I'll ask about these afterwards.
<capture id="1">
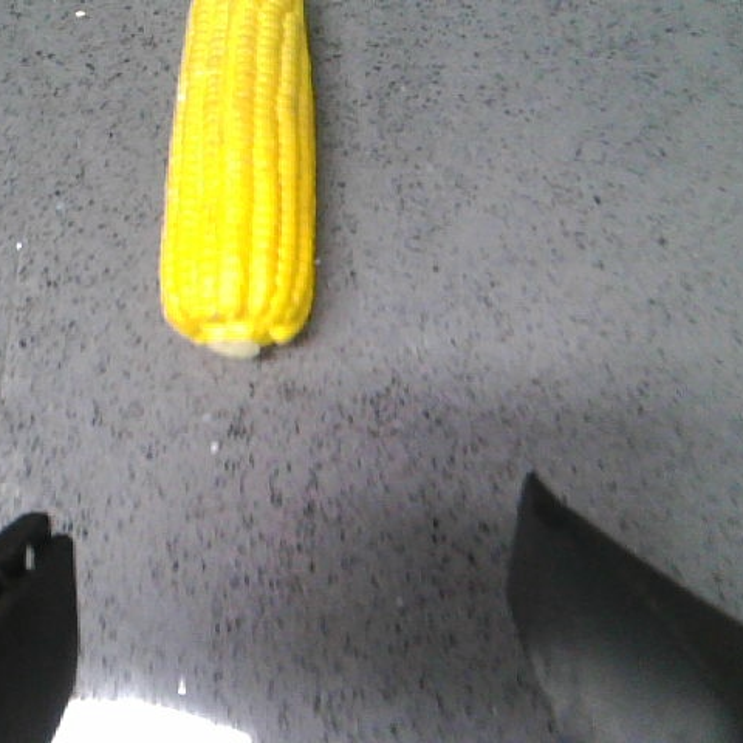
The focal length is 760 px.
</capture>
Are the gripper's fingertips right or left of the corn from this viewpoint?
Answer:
right
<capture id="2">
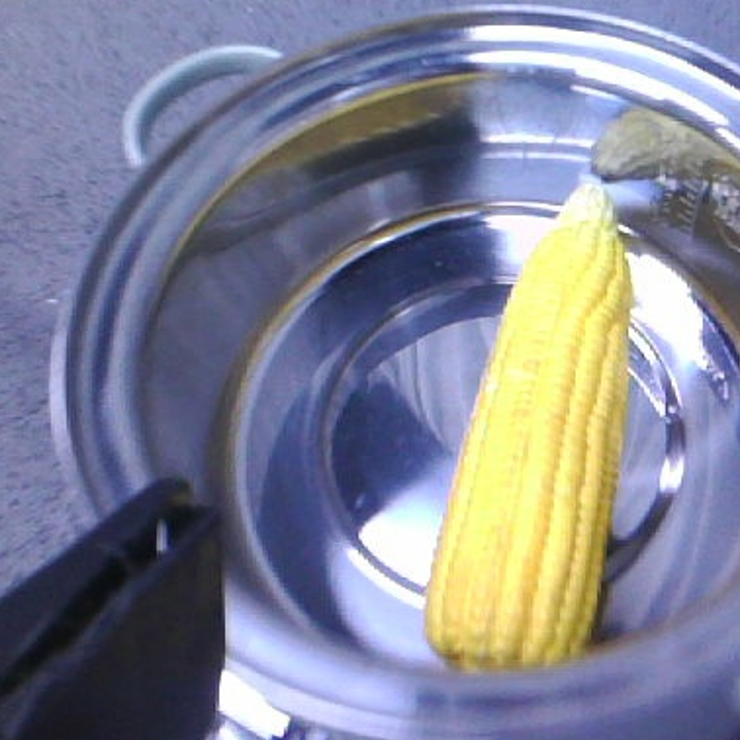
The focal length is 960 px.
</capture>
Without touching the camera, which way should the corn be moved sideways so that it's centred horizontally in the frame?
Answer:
left
